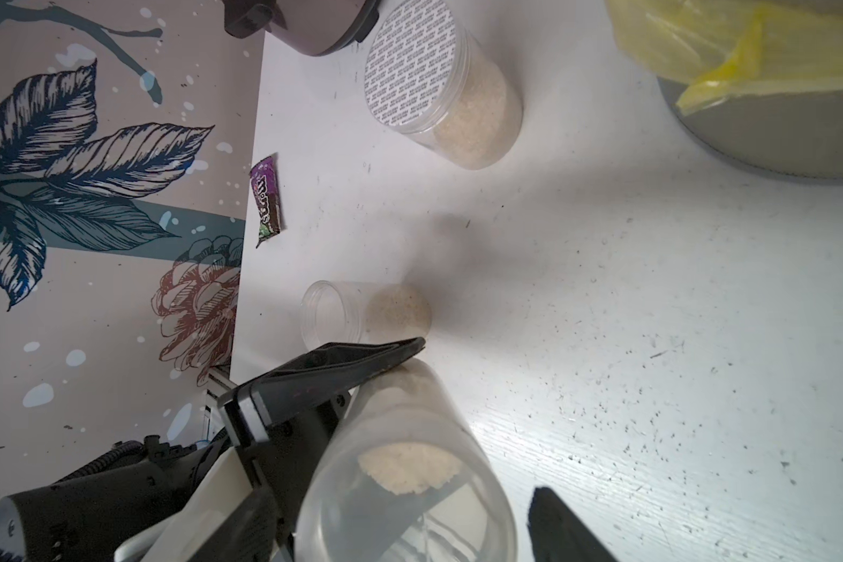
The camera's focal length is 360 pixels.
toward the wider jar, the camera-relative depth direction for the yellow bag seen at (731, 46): farther
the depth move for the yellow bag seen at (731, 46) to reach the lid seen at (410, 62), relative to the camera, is farther
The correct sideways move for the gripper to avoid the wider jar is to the left.
